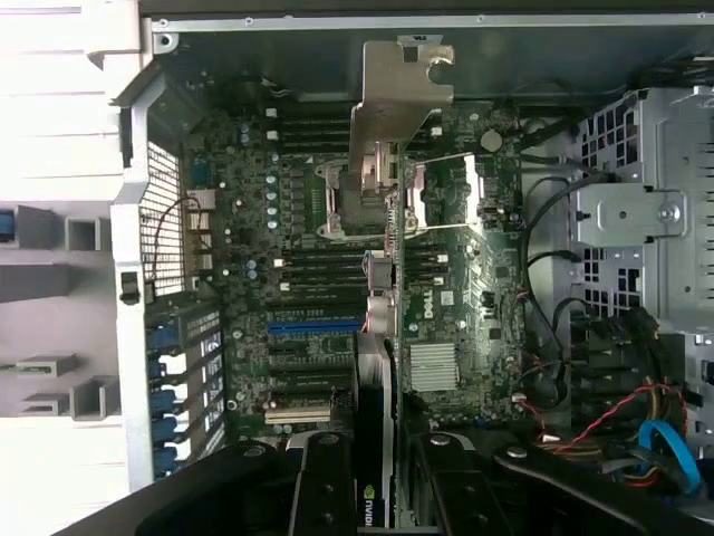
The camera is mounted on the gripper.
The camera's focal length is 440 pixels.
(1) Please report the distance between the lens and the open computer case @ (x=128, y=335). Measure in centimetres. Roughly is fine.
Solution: 26 centimetres
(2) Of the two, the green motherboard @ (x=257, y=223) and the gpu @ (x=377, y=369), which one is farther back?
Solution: The green motherboard
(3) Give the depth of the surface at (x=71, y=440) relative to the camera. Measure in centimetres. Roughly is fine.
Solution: 43 centimetres
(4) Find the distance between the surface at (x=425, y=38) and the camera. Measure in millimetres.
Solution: 286 millimetres
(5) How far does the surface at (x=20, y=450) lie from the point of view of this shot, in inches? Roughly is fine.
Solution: 17 inches
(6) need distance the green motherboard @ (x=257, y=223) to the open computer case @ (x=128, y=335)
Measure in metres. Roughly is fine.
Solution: 0.18 metres
